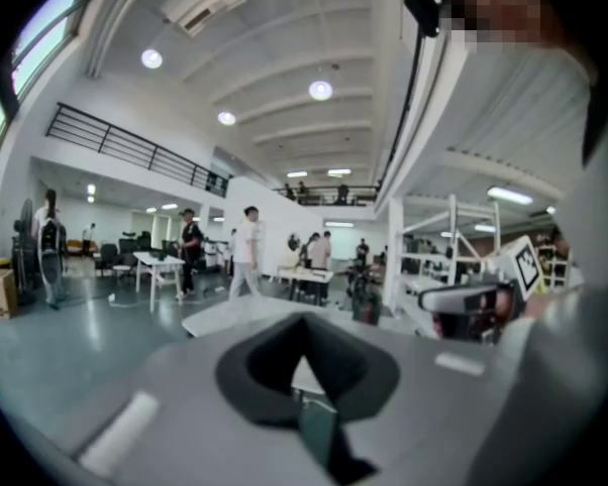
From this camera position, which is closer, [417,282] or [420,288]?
[420,288]

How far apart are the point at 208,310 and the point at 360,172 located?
30.039ft

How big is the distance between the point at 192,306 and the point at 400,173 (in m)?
4.05

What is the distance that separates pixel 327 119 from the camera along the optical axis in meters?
4.83

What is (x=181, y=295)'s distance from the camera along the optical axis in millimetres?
2128

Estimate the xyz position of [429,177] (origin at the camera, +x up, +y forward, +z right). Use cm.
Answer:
(123.6, 230.1, 243.3)

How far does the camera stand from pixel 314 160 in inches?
292.47

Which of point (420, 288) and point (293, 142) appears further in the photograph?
point (293, 142)

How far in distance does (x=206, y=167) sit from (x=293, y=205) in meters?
3.53

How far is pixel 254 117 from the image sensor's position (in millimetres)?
4776

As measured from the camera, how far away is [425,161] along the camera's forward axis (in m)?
1.46

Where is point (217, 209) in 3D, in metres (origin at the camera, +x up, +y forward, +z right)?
(1.291, 5.256, -3.315)

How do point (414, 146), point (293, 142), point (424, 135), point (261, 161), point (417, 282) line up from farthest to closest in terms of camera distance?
point (261, 161) → point (293, 142) → point (417, 282) → point (414, 146) → point (424, 135)

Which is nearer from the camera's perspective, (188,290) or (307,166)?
(188,290)

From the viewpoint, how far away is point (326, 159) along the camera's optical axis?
721.9 centimetres

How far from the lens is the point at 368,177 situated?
8.15 metres

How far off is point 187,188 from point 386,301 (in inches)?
244.30

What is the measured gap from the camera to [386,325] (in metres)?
0.76

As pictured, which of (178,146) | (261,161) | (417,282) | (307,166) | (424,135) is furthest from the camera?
(307,166)

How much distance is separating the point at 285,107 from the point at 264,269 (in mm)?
5795

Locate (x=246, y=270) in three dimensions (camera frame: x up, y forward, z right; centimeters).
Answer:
(-40.7, 209.8, -82.4)

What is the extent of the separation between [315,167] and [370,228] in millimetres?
4459

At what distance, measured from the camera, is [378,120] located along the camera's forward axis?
3.81 meters
